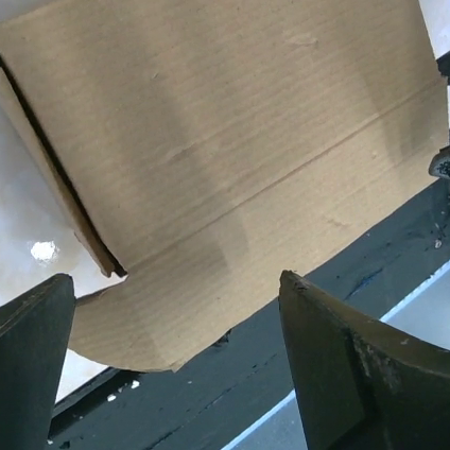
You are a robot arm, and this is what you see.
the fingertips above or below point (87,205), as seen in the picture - Below.
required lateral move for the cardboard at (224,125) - Right.
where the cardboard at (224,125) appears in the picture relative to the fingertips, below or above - Above.
